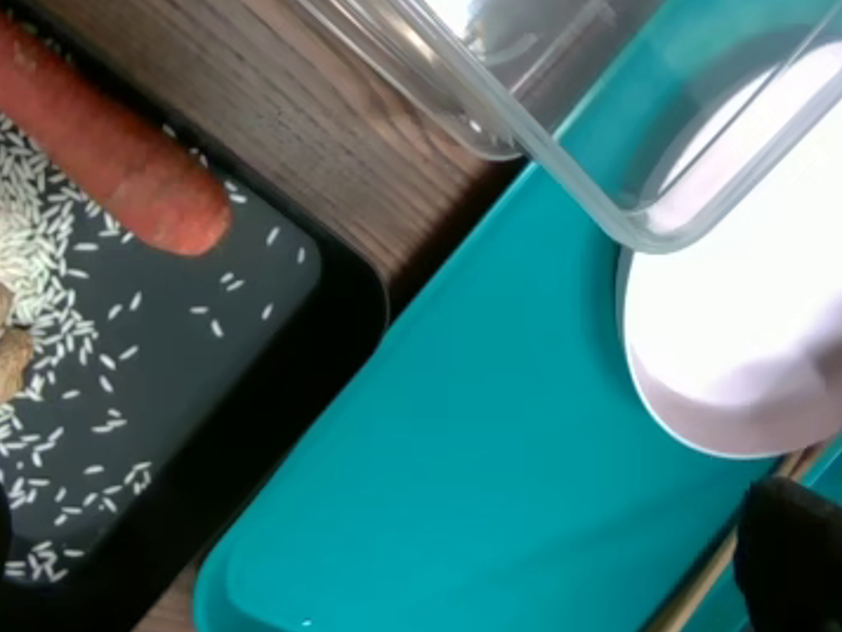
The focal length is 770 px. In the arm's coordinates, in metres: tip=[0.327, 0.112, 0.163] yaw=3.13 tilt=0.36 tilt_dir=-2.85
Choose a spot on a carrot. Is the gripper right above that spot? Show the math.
Carrot: at (107, 147)
Where the gripper would land: (205, 189)
Gap right in the image ≈ -0.025 m
Gap up in the image ≈ 0.014 m
Image right, in the arm's axes = (cos(yaw), sin(yaw)) = (cos(3.13), sin(3.13)) = (-1.000, 0.012)
Image up, in the arm's axes = (-sin(yaw), cos(yaw)) = (-0.012, -1.000)
Move = gap right × image right + gap up × image up = -0.025 × (-1.000, 0.012) + 0.014 × (-0.012, -1.000) = (0.025, -0.014) m
Target = tip + move = (0.327, 0.112) + (0.025, -0.014) = (0.352, 0.098) m
Length of the move = √(0.025² + (-0.014)²) = 0.029 m
Lined up (within 0.02 m)? 0.029 ≥ 0.02, so no
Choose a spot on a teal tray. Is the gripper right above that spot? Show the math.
Teal tray: at (484, 517)
Where the gripper would land: (205, 189)
Gap right in the image ≈ 0.115 m
Gap up in the image ≈ -0.172 m
Image right, in the arm's axes = (cos(yaw), sin(yaw)) = (cos(3.13), sin(3.13)) = (-1.000, 0.012)
Image up, in the arm's axes = (-sin(yaw), cos(yaw)) = (-0.012, -1.000)
Move = gap right × image right + gap up × image up = 0.115 × (-1.000, 0.012) + (-0.172) × (-0.012, -1.000) = (-0.113, 0.173) m
Target = tip + move = (0.327, 0.112) + (-0.113, 0.173) = (0.214, 0.285) m
Length of the move = √((-0.113)² + 0.173²) = 0.207 m
Lined up (within 0.02 m)? 0.207 ≥ 0.02, so no
